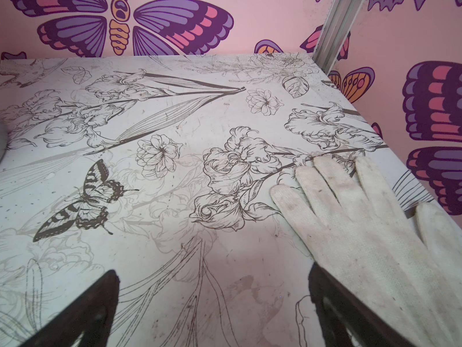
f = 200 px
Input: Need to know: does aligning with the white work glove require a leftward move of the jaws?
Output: No.
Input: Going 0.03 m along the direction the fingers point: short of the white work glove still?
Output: Yes.
